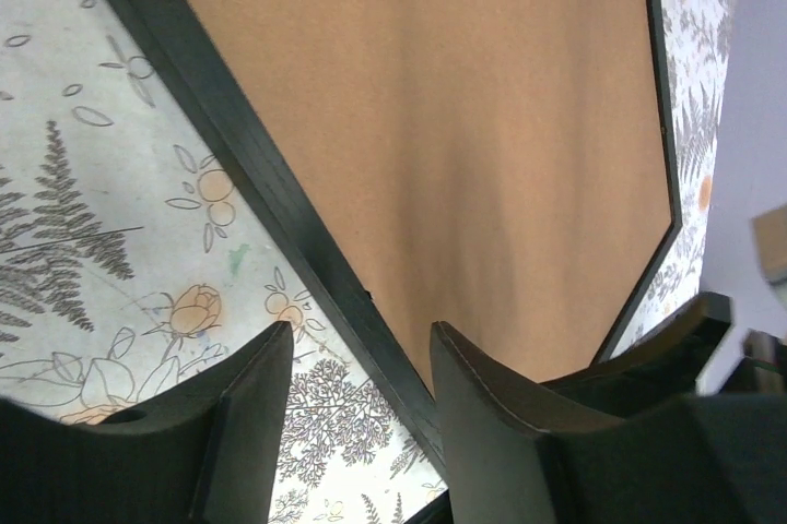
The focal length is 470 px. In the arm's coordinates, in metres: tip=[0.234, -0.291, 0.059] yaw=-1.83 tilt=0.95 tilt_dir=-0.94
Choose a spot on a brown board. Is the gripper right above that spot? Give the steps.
Brown board: at (458, 115)
Spot straight below the gripper: (281, 296)
Gap right in the picture ≈ 0.092 m
Gap up in the picture ≈ 0.075 m
Picture right, in the arm's axes = (cos(yaw), sin(yaw)) = (cos(-1.83), sin(-1.83)) = (-0.256, -0.967)
Picture up, in the arm's axes = (-sin(yaw), cos(yaw)) = (0.967, -0.256)
Move = gap right × picture right + gap up × picture up = 0.092 × (-0.256, -0.967) + 0.075 × (0.967, -0.256) = (0.049, -0.108) m
Goal = tip + move = (0.234, -0.291) + (0.049, -0.108) = (0.283, -0.399) m
Distance to move = √(0.049² + (-0.108)²) = 0.119 m
Lined up (within 0.02 m)? 0.119 ≥ 0.02, so no
